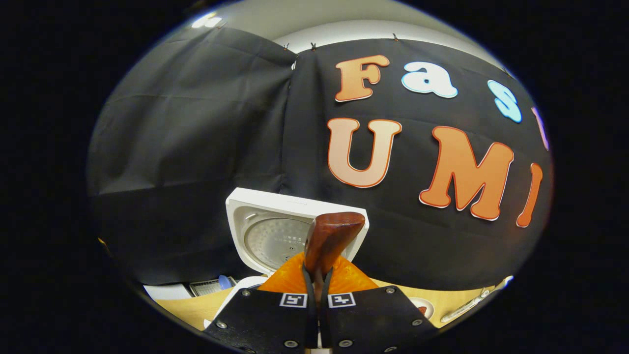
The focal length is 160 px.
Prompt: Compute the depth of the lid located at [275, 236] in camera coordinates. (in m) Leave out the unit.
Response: 0.227

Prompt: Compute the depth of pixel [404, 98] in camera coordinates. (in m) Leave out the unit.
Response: 0.452

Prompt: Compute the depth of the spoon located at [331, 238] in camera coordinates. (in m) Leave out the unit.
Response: 0.077

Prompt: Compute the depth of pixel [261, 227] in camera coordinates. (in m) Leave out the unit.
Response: 0.222

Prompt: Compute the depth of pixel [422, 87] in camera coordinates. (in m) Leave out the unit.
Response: 0.397

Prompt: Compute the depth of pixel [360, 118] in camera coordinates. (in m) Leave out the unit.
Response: 0.574

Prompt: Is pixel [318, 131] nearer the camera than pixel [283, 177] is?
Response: yep

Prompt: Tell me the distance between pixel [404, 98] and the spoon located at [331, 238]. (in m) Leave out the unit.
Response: 0.633

